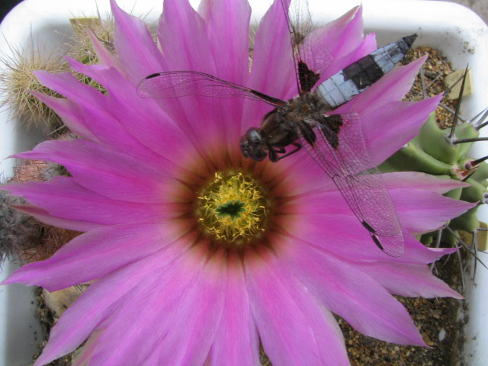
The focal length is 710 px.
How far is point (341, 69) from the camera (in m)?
0.178
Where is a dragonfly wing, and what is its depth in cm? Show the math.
Pixel: (197, 88)
Edge pixels: (140, 81), (285, 103)
Size in pixels = √((285 − 140)² + (103 − 81)²) = 147 px
Physical size ≈ 3.6 cm
Depth = focal length × physical size / size in pixels = 710 × 3.6 / 147 = 17.4 cm
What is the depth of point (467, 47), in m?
0.267
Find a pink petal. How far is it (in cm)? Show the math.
Pixel: (99, 254)
Edge pixels: (4, 283), (180, 229)
Size in pixels = √((180 − 4)² + (283 − 229)²) = 184 px
Physical size ≈ 4.5 cm
Depth = focal length × physical size / size in pixels = 710 × 4.5 / 184 = 17.4 cm
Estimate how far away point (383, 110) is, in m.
0.172
